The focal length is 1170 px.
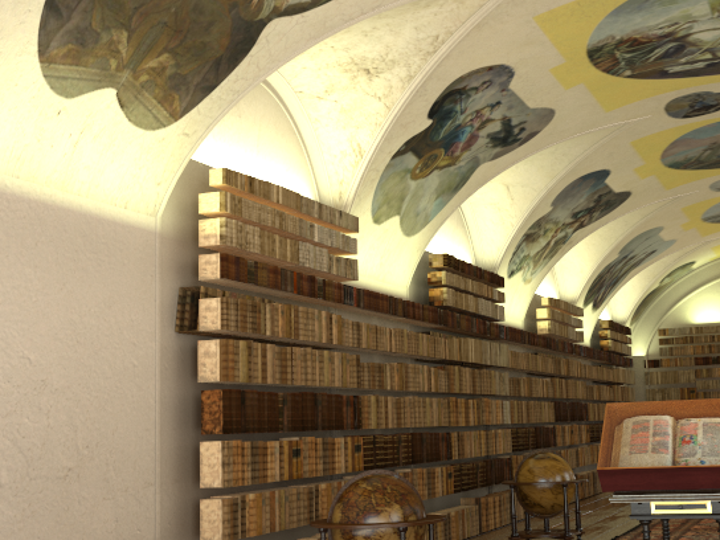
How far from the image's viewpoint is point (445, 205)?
2006cm

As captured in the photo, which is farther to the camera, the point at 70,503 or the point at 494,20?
the point at 494,20

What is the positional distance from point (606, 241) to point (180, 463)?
19.4 meters

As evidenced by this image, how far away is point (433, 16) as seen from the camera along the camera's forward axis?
14873 mm

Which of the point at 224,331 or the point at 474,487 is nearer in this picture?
the point at 224,331

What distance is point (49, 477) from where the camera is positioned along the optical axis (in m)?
11.0

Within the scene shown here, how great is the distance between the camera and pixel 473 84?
16.9 metres

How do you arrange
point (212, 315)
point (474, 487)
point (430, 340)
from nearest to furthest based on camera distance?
1. point (212, 315)
2. point (430, 340)
3. point (474, 487)

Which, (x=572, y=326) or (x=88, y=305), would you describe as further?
(x=572, y=326)

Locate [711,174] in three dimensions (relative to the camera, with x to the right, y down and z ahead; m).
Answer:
(8.22, -2.24, 26.92)

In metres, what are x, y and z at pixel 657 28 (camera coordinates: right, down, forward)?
(4.35, -3.54, 16.83)

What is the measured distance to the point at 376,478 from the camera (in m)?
11.1

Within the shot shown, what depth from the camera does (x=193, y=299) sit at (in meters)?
13.7

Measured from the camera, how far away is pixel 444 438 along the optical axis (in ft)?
64.4

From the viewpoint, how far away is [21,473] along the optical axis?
10602 millimetres

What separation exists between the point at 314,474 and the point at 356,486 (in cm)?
389

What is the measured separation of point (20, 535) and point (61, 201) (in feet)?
10.1

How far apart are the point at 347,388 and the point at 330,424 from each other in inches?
49.2

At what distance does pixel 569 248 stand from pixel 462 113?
10865 millimetres

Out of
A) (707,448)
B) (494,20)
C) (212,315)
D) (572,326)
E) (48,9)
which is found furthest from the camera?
(572,326)

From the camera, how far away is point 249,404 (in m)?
13.3

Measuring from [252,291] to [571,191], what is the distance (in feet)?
35.8

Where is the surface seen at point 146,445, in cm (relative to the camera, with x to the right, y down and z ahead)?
(-220, 181, 1243)
